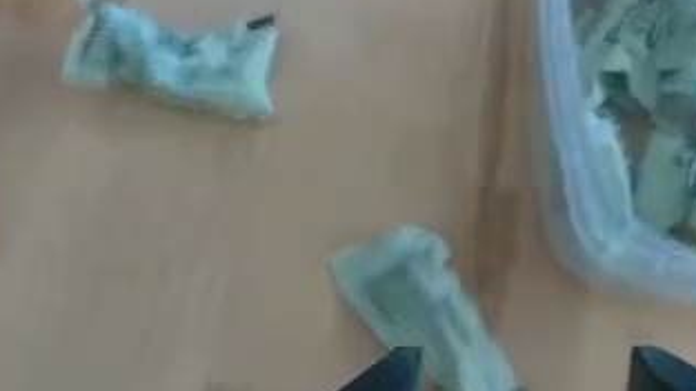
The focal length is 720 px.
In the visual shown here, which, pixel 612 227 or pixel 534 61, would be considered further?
pixel 534 61

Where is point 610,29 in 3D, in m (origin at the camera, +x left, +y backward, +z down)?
(-0.067, -0.180, -0.042)

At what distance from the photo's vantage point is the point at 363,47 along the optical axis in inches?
8.01

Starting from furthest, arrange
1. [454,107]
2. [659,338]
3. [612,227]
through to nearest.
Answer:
[454,107] > [659,338] > [612,227]

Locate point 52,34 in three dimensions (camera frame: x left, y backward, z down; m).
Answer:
(0.072, -0.198, -0.039)

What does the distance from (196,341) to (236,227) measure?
2.9 cm

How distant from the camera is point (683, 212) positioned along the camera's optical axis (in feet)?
0.532

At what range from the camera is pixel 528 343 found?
0.565 feet

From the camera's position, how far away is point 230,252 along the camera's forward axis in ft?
0.581

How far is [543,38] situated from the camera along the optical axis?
16.1 centimetres

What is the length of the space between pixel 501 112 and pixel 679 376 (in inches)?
4.85

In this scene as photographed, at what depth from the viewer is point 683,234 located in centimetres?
16.4

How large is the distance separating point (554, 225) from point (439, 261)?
0.035 metres

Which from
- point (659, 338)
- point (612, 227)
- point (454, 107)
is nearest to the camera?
point (612, 227)

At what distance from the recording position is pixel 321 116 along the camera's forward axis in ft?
0.636

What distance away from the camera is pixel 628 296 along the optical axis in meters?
0.179

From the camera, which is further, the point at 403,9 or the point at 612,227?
the point at 403,9

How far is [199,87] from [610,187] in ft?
0.331

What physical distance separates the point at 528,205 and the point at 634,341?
45mm

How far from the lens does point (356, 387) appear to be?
0.297ft

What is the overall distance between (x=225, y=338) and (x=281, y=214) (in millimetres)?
33

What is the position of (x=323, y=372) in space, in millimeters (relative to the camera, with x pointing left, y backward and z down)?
(5, -167, 41)
